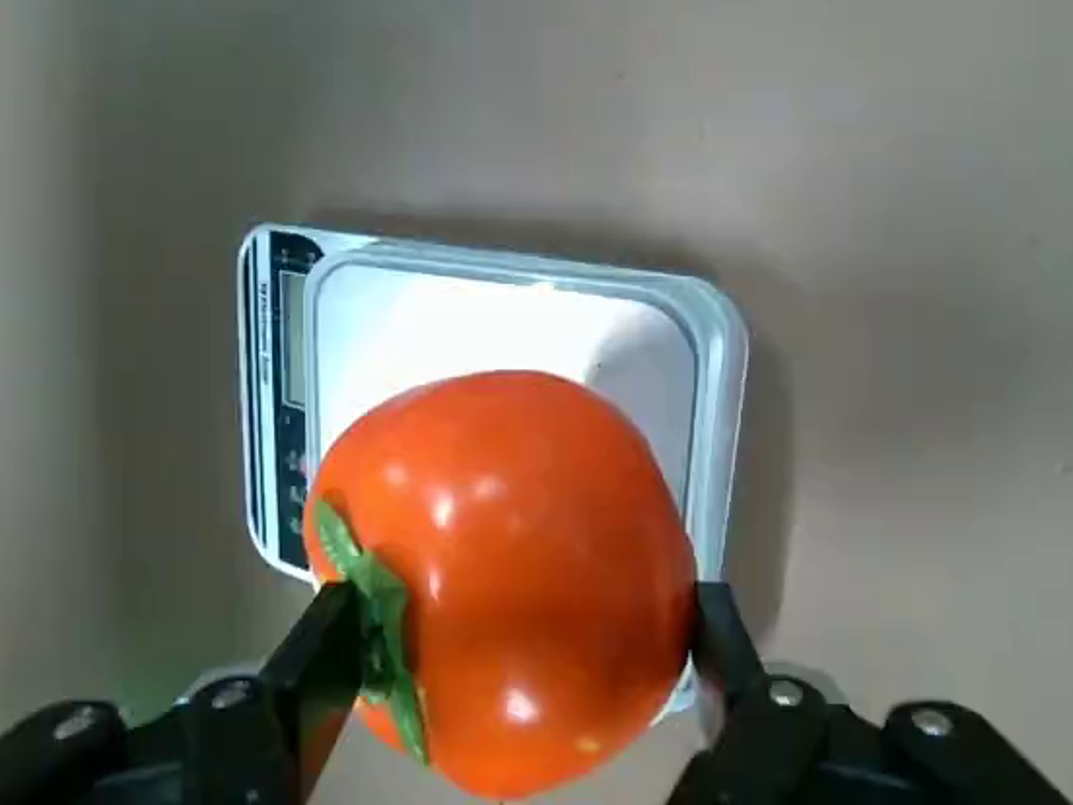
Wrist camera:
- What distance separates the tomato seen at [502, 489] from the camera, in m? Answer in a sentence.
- The z-distance from the camera to the tomato seen at [502, 489] is 0.126 m.
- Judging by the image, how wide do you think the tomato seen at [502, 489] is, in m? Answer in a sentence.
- In reality, the tomato seen at [502, 489] is 0.053 m wide.
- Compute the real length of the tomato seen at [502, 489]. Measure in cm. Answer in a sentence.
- The actual length of the tomato seen at [502, 489] is close to 7.5 cm.
